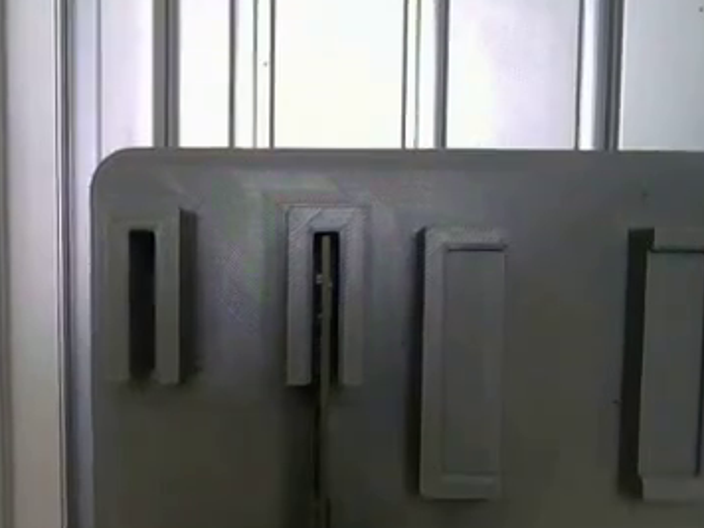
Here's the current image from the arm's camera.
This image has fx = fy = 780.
Input: Say the depth of the grey holder plate @ column 560, row 358. Measure in m. A rough figure will do.
Output: 0.18 meters.
Input: Range to the spot at column 297, row 410? Measure in m. A rough figure will do.
Output: 0.17 meters.
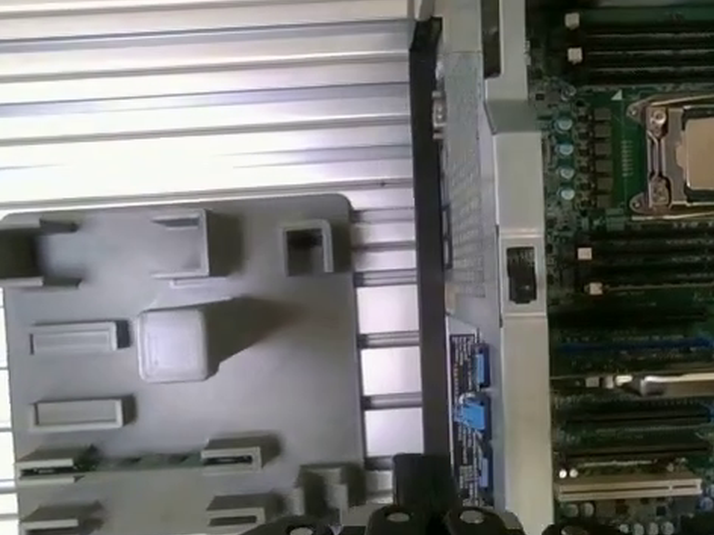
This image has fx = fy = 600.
Input: Say the depth of the grey holder plate @ column 273, row 374. Measure in m. A rough figure will do.
Output: 0.37 meters.
Input: Range to the spot at column 604, row 417? Measure in m. A rough figure will do.
Output: 0.35 meters.
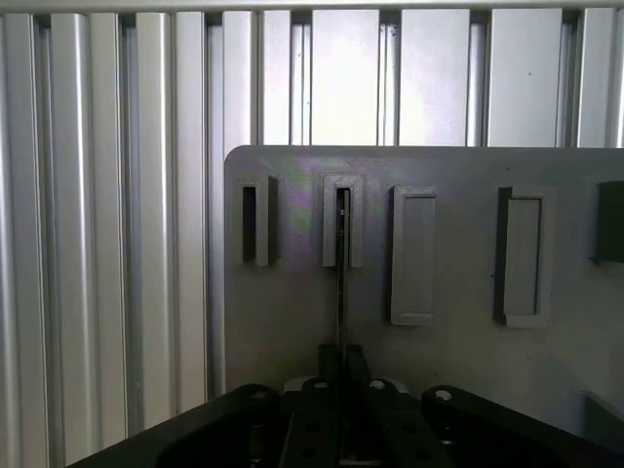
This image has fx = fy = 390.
Input: Say the depth of the grey holder block @ column 341, row 222. Measure in m. A rough figure will do.
Output: 0.15 meters.
Input: Range to the grey plate @ column 293, row 322? Measure in m. A rough figure will do.
Output: 0.17 meters.
